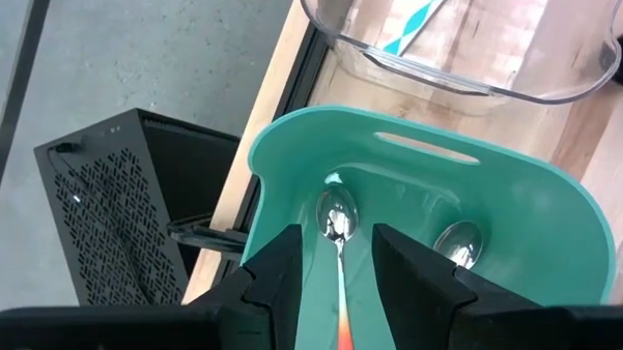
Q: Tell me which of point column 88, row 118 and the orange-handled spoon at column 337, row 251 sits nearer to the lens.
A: The orange-handled spoon at column 337, row 251
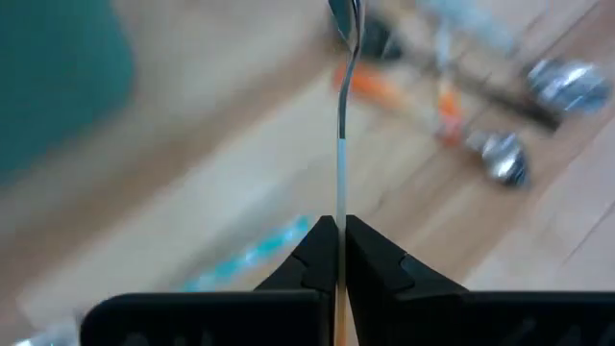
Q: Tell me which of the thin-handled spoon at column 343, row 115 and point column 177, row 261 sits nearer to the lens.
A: Point column 177, row 261
